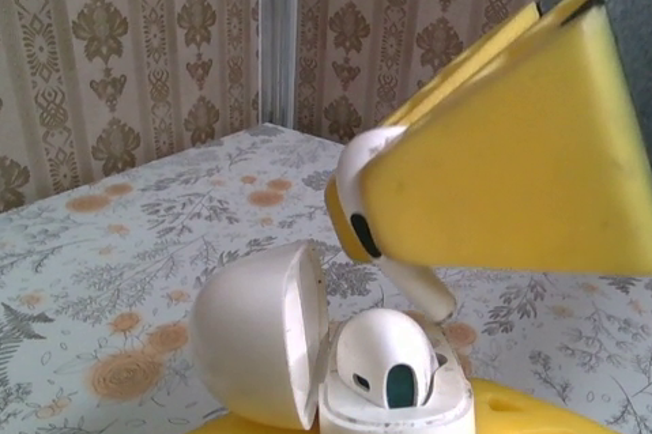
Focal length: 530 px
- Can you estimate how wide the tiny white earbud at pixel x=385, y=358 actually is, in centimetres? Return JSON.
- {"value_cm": 1.3}
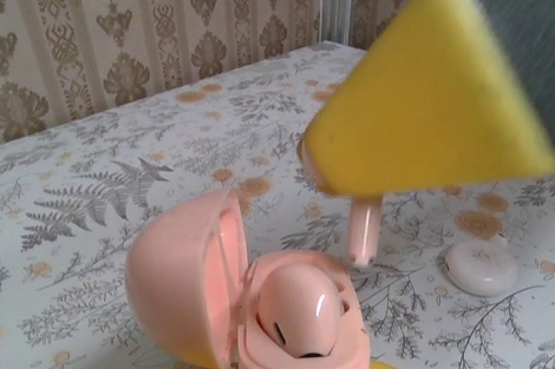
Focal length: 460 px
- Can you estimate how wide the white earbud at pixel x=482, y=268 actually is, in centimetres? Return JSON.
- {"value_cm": 4.8}
